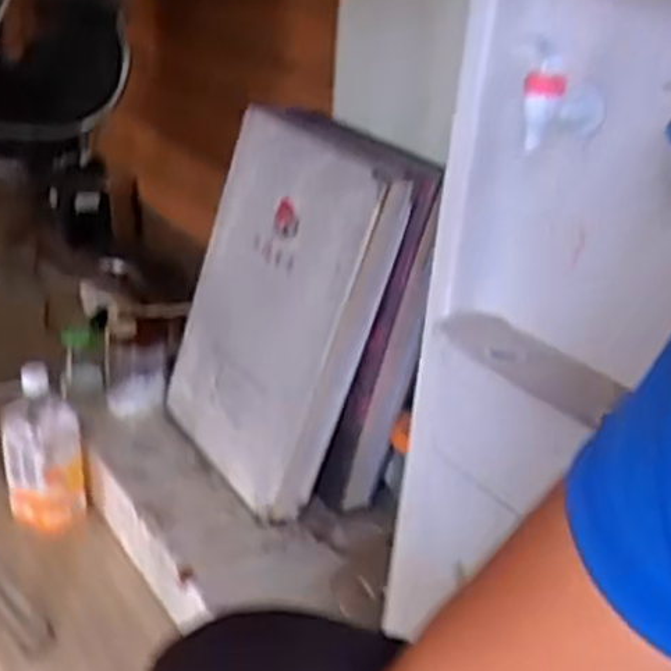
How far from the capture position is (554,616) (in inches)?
13.50

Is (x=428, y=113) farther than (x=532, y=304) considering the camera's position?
Yes

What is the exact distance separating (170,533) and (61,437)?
0.218 meters

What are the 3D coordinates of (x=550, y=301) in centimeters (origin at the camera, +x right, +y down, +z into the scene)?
(14.9, -2.2, 69.5)

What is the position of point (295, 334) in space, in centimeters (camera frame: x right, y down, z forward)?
(-4.5, 0.0, 109.9)

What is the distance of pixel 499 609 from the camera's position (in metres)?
0.360

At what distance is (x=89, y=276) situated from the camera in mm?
1946

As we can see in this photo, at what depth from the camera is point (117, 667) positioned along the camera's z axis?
40.00 inches

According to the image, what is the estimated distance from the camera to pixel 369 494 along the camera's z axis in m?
1.186

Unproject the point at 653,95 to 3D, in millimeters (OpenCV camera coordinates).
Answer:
(190, -142, 619)

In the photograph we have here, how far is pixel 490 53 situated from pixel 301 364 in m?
0.524

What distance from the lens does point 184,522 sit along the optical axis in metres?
1.111

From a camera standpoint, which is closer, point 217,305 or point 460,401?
point 460,401

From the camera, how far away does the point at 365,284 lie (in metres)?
1.078

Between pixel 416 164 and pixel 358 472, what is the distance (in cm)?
36.6

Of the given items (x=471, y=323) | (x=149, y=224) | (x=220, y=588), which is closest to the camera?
(x=471, y=323)

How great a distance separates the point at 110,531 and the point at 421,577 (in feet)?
1.804

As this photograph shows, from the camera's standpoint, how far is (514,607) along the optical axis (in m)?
0.354

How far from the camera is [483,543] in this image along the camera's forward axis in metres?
0.778

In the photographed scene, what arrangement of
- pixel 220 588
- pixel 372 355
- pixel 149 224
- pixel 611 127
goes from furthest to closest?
pixel 149 224 → pixel 372 355 → pixel 220 588 → pixel 611 127

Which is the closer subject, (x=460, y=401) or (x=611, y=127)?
(x=611, y=127)

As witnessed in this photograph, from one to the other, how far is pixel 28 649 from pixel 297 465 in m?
0.365

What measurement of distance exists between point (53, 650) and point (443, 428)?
539mm
